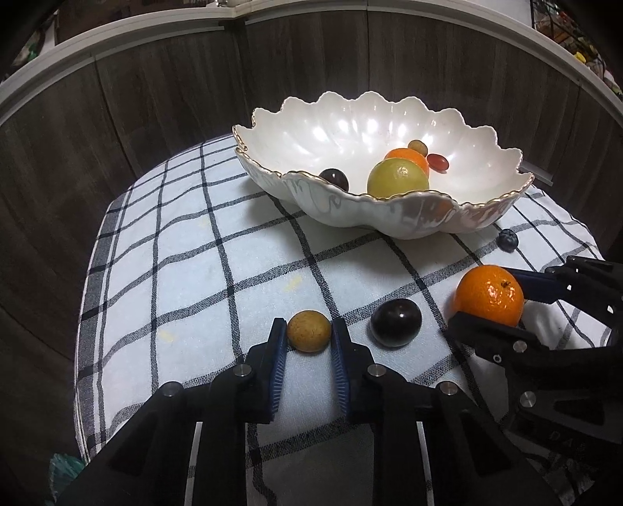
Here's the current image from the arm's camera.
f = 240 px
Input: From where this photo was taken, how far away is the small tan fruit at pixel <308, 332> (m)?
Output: 0.113
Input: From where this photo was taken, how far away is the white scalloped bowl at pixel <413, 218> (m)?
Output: 0.115
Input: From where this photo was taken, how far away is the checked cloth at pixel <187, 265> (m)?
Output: 0.171
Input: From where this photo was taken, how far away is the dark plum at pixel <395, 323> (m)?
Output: 0.111
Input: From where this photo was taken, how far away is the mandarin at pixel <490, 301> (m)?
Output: 0.097
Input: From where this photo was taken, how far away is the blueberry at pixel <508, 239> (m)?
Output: 0.151
